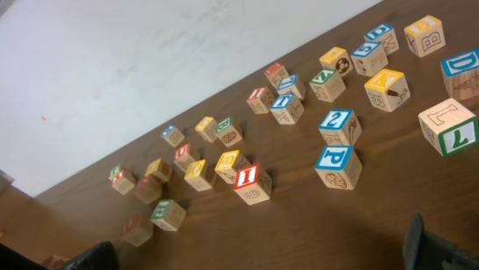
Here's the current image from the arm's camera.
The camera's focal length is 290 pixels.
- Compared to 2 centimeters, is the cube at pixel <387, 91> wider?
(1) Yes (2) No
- 1
